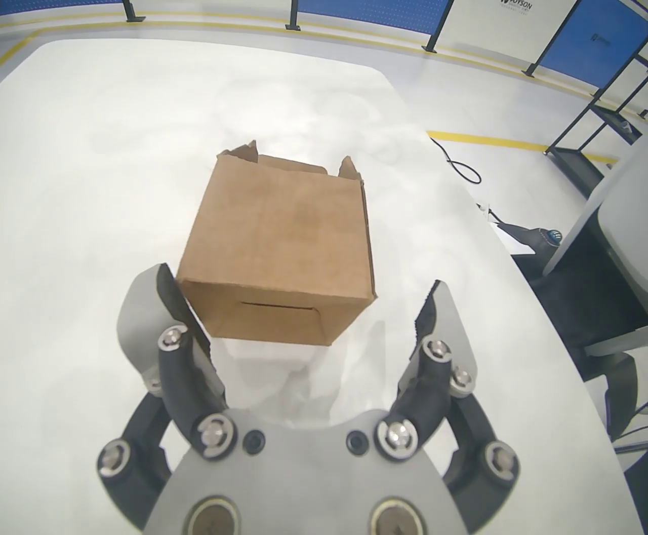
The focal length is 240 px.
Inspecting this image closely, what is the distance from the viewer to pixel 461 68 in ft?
7.778

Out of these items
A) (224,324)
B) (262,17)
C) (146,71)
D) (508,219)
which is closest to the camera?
(224,324)

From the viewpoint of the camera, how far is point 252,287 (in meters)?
0.095

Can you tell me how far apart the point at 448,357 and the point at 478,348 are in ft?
0.473

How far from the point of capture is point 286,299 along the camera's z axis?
102mm

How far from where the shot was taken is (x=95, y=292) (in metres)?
0.159

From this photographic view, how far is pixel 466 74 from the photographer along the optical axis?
2.285 m

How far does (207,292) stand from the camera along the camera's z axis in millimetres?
101

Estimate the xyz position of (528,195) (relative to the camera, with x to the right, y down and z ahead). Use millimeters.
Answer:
(1310, -460, 1379)

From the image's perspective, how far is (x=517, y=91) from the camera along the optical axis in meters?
2.351

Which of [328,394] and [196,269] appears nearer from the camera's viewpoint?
[196,269]

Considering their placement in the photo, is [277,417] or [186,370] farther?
[277,417]

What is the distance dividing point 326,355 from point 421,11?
3.544 meters

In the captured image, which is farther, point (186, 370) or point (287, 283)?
point (287, 283)

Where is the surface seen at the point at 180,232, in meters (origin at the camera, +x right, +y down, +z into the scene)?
(-0.105, -0.032, 0.194)

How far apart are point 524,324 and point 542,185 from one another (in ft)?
6.289

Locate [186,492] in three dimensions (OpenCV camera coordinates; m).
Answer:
(-0.027, 0.047, 0.049)

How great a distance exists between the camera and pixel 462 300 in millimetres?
211

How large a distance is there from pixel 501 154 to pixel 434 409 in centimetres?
213.1

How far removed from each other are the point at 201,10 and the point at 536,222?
312.0cm

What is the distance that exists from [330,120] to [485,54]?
4.159 m

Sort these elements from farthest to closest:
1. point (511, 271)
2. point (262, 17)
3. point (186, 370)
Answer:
point (262, 17), point (511, 271), point (186, 370)

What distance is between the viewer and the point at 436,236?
0.248 metres
